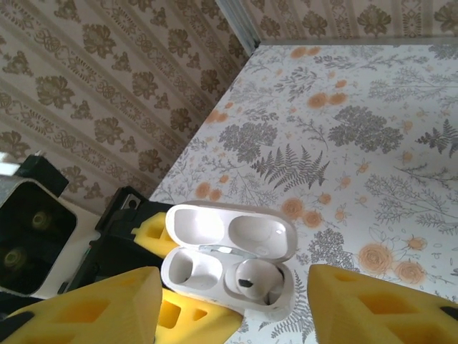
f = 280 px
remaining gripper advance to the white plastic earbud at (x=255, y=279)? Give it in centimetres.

1.4cm.

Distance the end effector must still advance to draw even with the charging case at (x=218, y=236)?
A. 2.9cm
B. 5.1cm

A.

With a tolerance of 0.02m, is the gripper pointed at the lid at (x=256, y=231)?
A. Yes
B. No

A.

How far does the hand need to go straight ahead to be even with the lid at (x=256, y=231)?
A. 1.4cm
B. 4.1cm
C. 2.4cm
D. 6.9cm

C.

